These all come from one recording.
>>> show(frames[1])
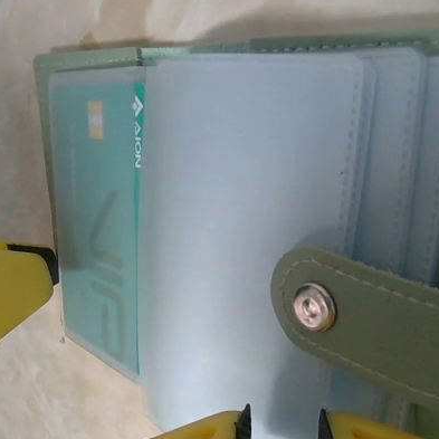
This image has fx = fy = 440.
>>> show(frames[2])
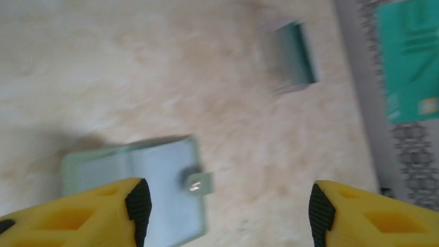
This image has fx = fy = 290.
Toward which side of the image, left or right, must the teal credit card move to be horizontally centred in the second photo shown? left
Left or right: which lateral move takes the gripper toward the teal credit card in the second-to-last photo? left
